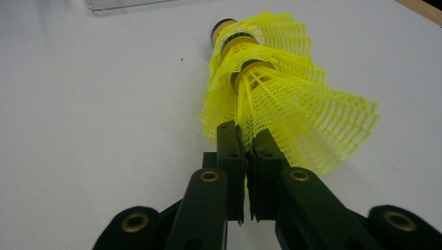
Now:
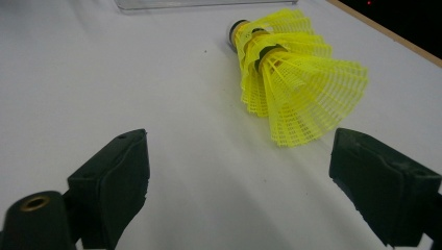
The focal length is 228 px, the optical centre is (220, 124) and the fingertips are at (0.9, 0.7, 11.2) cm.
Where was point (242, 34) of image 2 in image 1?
[221, 40]
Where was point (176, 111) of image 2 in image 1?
[129, 144]
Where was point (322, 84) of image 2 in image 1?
[317, 113]
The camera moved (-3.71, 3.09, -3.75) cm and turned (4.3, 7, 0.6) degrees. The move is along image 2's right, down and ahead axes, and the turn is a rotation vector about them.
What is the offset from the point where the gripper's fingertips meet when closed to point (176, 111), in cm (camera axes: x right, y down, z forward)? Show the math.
Same point in image 1: (129, 144)
Lens distortion: small
Corrected for the turn = (129, 144) rotated by (-4.3, -7, -0.6) degrees = (94, 164)
Parallax in x = 94 - 176 = -82 px
Pixels from centre = 94 - 220 = -126 px
Depth = (focal length · move right - pixels from centre · move ahead) / parallax = (228 · (-3.71) - (-126) · (-3.75)) / (-82) = (-845.88 - 472.5) / (-82) = -1318.38 / (-82) = 16.1 cm
Right of the camera = (x - centre x) · depth / focal length = (176 - 220) · 16.1 / 228 = -3.1 cm
Down from the camera = (y - centre y) · depth / focal length = (111 - 124) · 16.1 / 228 = -0.9 cm
Offset = (right, down, depth) - fingertips = (-3.1, -0.9, 16.1) - (0.9, 0.7, 11.2) = (-4.0, -1.6, 4.9) cm
Would the fingertips close on that exact spot? no
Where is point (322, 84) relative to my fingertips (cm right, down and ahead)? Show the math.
Same point in image 1: (317, 113)
Lens distortion: small
Corrected for the turn = (317, 113) rotated by (-4.3, -7, -0.6) degrees = (285, 129)
Parallax in y = 129 - 84 = 45 px
Pixels from centre = 129 - 124 = 5 px
Depth = (focal length · move down - pixels from centre · move ahead) / parallax = (228 · 3.09 - 5 · (-3.75)) / 45 = (704.52 - (-18.75)) / 45 = 723.27 / 45 = 16.1 cm
Right of the camera = (x - centre x) · depth / focal length = (322 - 220) · 16.1 / 228 = 7.2 cm
Down from the camera = (y - centre y) · depth / focal length = (84 - 124) · 16.1 / 228 = -2.8 cm
Offset = (right, down, depth) - fingertips = (7.2, -2.8, 16.1) - (0.9, 0.7, 11.2) = (6.3, -3.5, 4.9) cm
Would the fingertips close on that exact spot? no
